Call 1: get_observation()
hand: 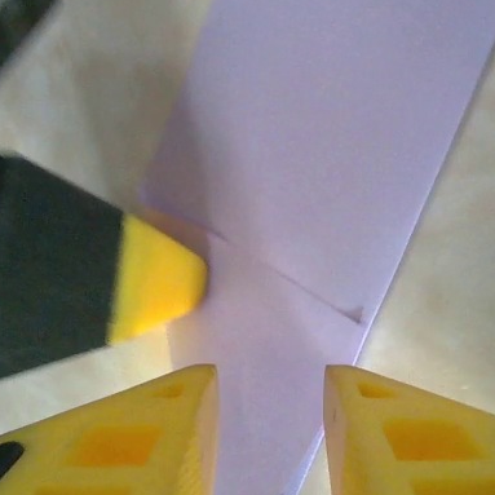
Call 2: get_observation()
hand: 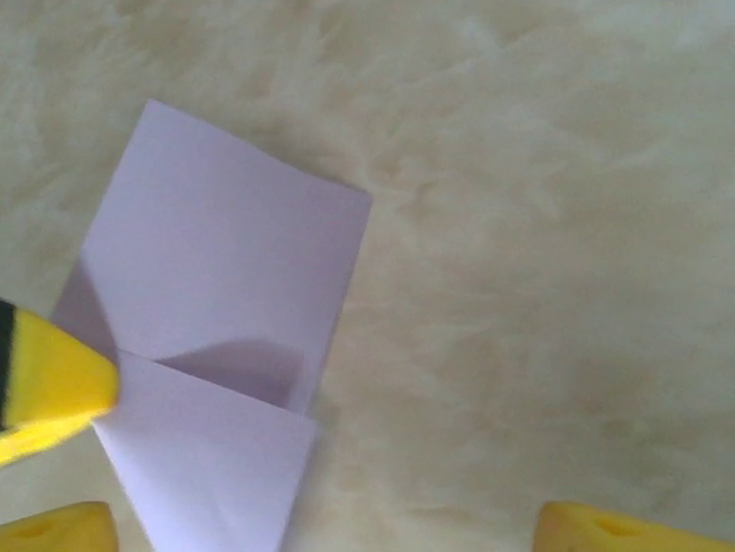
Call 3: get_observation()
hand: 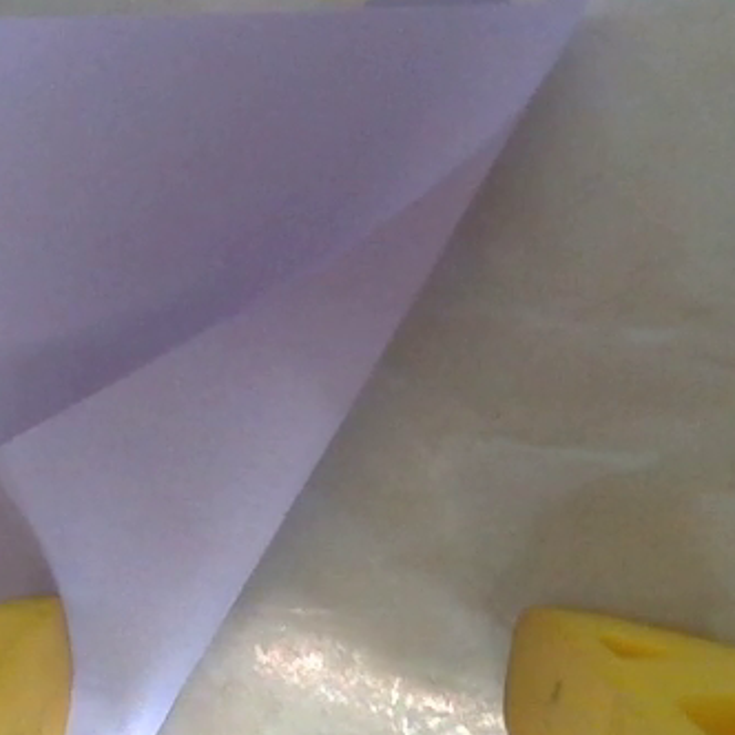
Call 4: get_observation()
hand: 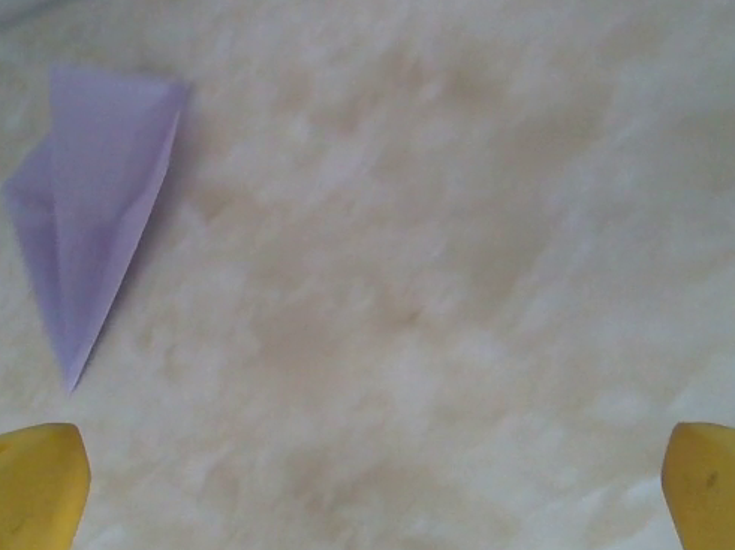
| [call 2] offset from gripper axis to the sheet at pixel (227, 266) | Left: 3.8 cm, up: 0.0 cm. |
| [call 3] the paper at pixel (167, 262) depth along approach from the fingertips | 2.8 cm. |
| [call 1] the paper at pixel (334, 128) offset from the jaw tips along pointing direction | 7.3 cm. |
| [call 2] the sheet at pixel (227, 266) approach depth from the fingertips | 13.6 cm. |
